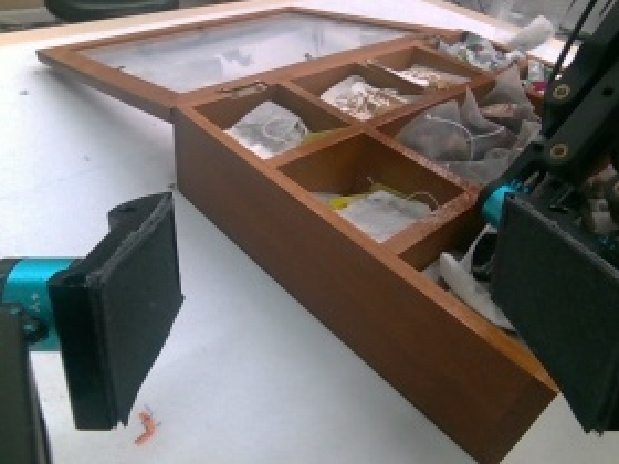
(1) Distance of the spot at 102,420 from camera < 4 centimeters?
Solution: no
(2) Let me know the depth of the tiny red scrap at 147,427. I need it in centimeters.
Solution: 16.2 centimeters.
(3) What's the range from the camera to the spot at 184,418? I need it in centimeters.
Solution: I'd estimate 16.6 centimeters.
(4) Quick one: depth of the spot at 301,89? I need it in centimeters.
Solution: The camera is 25.7 centimeters from the spot at 301,89.
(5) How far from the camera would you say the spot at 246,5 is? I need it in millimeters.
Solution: Somewhere near 592 millimeters.
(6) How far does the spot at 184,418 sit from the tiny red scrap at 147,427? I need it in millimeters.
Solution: Close to 13 millimeters.
